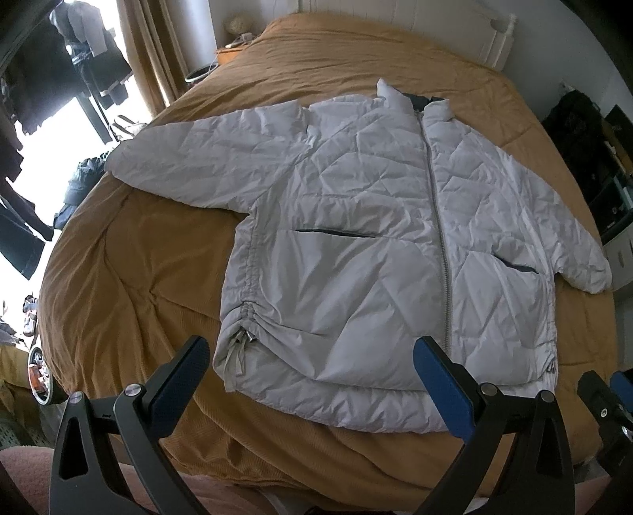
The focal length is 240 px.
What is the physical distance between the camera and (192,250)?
12.80 inches

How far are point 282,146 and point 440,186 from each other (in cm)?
29.5

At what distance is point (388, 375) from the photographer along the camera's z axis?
0.233 m

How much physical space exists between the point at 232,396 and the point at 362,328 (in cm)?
16.9

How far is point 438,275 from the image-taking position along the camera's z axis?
0.952ft

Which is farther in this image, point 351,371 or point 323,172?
point 323,172

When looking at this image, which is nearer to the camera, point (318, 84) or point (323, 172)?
point (323, 172)

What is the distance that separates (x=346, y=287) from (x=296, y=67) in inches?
29.43

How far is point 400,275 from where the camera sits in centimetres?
28.3

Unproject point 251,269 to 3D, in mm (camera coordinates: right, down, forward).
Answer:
(-73, 5, 292)

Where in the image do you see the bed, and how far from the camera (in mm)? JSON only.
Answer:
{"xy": [119, 277], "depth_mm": 303}

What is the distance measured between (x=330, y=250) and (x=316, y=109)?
365 mm

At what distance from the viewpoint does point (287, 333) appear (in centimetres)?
25.7

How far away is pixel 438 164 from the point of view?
0.400 metres

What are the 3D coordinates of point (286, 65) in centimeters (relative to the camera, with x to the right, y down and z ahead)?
(-8.3, -66.2, 60.0)

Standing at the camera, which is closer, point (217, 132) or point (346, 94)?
point (217, 132)

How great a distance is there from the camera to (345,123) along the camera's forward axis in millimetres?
429

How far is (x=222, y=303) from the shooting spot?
281mm
